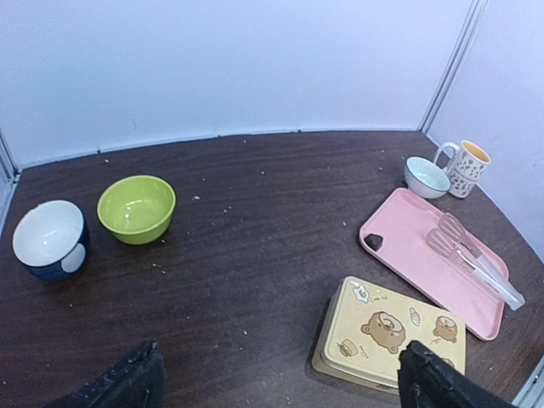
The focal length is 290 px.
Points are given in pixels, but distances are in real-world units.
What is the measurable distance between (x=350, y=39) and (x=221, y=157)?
1.321 feet

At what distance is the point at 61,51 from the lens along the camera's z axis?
0.349 metres

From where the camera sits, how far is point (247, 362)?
0.297 m

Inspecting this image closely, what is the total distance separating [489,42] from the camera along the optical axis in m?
0.580

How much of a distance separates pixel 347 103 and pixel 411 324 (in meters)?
0.572

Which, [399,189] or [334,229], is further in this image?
[399,189]

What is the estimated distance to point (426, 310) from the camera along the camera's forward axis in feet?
1.058

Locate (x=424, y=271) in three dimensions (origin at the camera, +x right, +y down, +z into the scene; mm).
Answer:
(245, 99, 434)

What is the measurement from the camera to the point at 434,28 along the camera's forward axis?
60.4 cm

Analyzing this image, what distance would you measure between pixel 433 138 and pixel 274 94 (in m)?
0.605

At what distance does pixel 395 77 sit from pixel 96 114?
741mm

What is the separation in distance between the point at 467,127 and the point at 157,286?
91.8 cm

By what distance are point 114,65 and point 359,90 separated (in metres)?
0.575

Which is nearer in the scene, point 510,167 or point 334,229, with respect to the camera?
point 334,229

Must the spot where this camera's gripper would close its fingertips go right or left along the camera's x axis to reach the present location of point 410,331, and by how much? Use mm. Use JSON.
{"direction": "right", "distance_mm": 157}

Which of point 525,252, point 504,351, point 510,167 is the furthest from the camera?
point 510,167

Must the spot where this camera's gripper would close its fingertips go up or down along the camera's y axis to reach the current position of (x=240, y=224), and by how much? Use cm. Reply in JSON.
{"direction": "up", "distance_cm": 3.4}

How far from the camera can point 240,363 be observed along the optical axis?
0.294 meters

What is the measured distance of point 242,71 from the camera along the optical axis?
1.760 feet

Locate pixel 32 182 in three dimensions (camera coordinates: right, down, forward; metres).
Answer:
(-0.475, -0.058, 0.410)

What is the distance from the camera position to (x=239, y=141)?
59.7 centimetres

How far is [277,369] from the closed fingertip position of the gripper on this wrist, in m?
0.240

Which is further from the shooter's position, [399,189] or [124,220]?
[399,189]

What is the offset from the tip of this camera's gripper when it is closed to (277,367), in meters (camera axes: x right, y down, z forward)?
(-0.003, 0.126, 0.205)

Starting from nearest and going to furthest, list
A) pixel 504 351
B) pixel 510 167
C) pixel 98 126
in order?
pixel 504 351 → pixel 98 126 → pixel 510 167

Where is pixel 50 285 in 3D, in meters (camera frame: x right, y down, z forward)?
(-0.312, 0.099, 0.297)

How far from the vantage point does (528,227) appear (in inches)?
23.52
